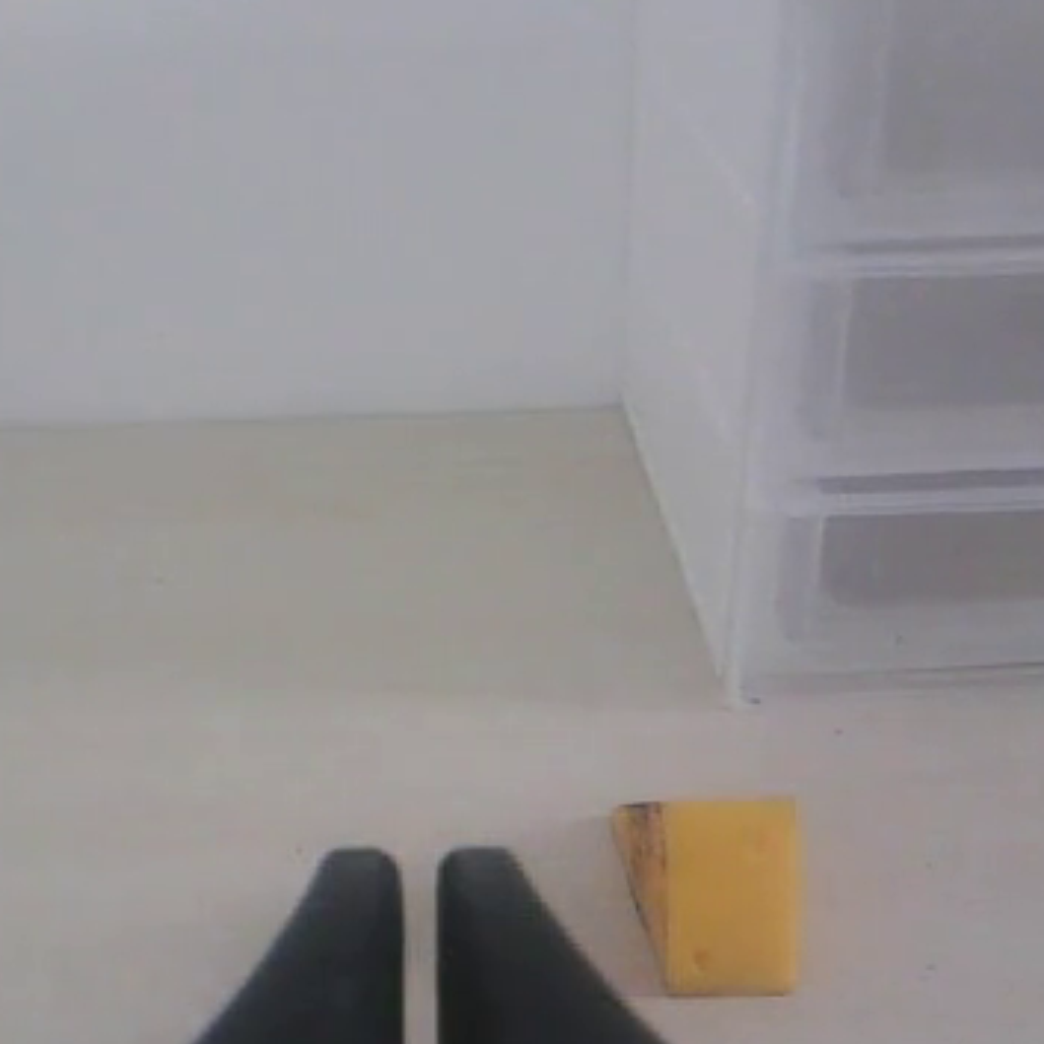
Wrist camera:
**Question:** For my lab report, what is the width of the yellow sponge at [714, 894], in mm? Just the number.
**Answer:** 44

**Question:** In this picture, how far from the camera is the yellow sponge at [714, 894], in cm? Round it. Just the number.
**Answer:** 36

